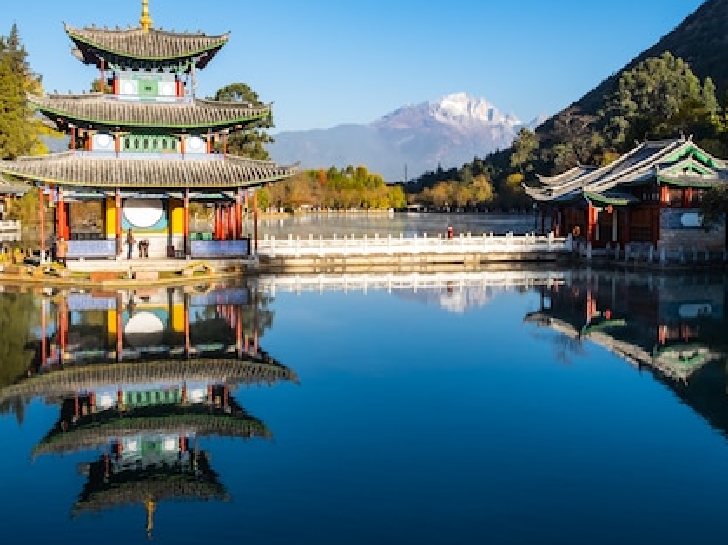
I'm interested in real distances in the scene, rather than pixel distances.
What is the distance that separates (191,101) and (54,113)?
545cm

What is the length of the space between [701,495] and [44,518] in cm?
748

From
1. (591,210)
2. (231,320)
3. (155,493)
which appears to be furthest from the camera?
(591,210)

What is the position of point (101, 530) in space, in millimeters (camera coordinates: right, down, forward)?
(-2768, 2723, 8643)

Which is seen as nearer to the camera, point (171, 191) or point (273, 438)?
point (273, 438)

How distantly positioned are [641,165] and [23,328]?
29665mm

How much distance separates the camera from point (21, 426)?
12400mm

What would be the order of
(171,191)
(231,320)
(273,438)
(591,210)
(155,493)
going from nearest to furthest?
(155,493) → (273,438) → (231,320) → (171,191) → (591,210)

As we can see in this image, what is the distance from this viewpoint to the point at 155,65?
32.5 meters

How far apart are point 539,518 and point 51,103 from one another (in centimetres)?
2724

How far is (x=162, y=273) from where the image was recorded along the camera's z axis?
97.4 feet

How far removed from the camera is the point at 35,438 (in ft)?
38.7

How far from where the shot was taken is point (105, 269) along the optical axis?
1176 inches

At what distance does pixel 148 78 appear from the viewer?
32.8m

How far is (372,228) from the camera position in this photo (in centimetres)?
7686

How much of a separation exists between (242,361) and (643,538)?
9994 mm

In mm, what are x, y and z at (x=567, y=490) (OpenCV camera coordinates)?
(2444, 2614, 9529)

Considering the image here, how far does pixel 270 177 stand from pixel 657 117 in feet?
141

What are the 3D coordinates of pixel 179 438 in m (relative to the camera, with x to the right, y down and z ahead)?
(-2.66, 2.40, 11.72)

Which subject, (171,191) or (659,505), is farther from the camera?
(171,191)

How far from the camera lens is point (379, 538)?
8.25 metres

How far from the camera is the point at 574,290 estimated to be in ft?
94.3

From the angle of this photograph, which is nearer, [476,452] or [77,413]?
[476,452]
